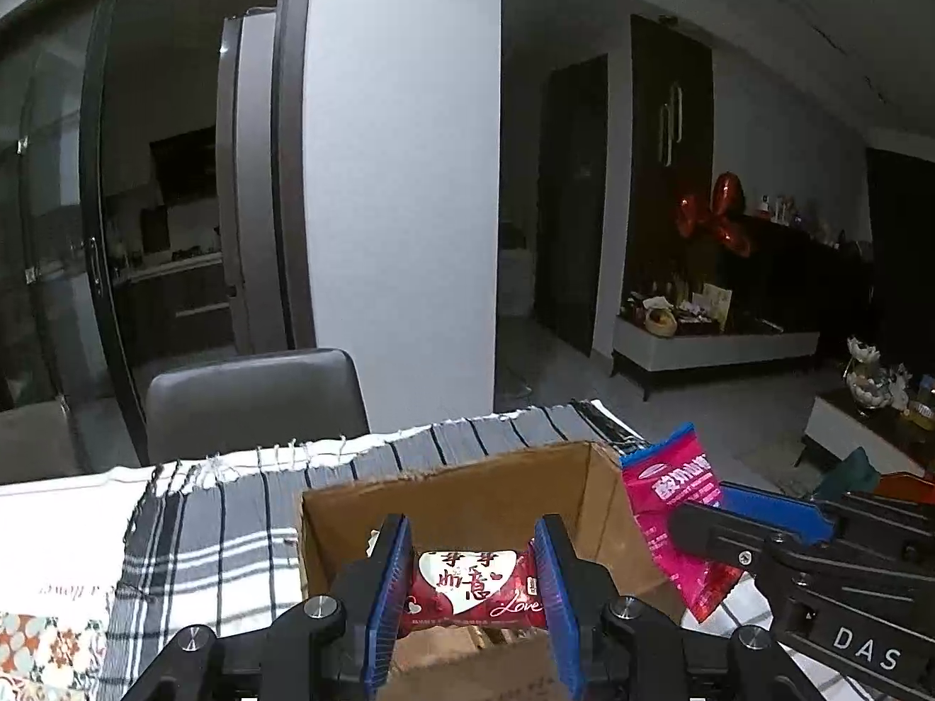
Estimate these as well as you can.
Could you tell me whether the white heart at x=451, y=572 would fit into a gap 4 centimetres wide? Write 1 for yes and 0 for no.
1

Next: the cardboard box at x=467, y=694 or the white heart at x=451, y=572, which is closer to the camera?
Closer: the white heart

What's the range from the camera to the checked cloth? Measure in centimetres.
43.6 centimetres from the camera.

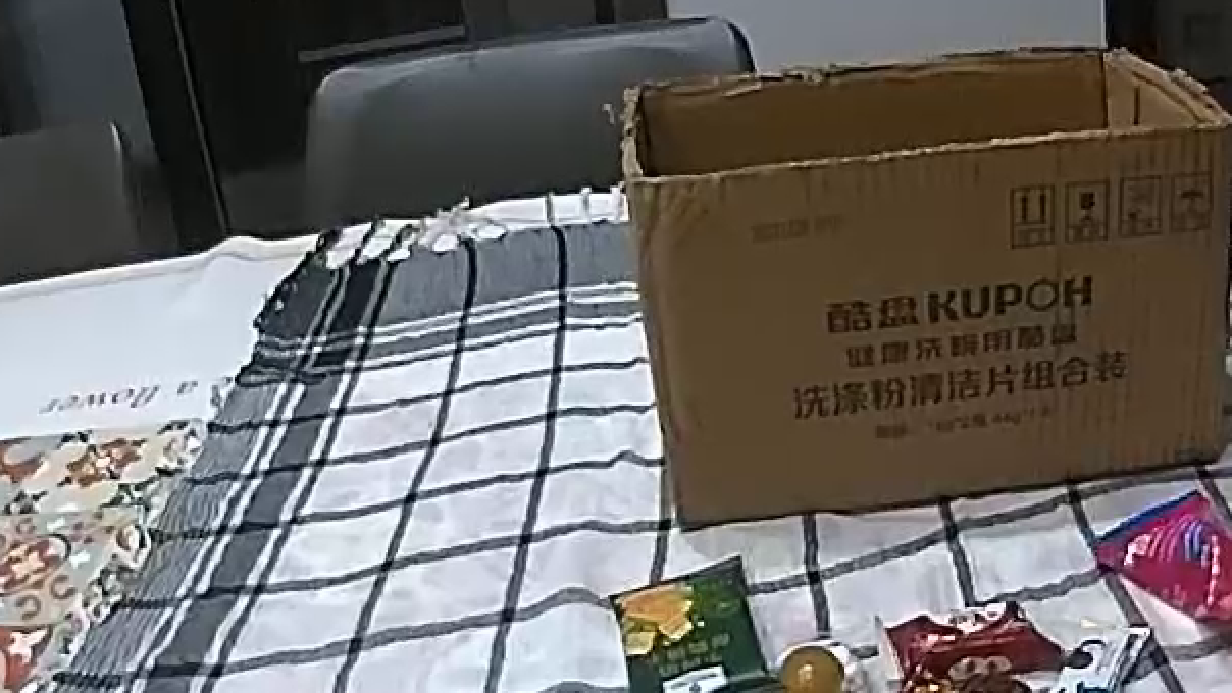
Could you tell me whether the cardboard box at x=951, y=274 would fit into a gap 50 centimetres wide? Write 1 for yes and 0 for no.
1

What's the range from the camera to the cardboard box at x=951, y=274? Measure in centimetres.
46.4 centimetres from the camera.

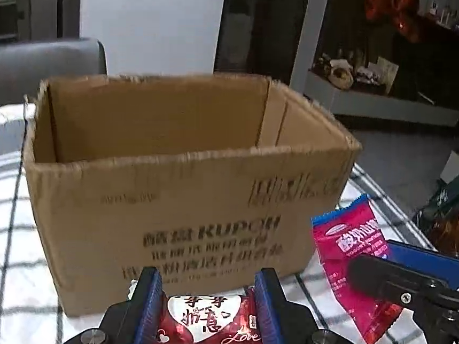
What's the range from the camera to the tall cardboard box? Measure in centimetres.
19.4 centimetres from the camera.

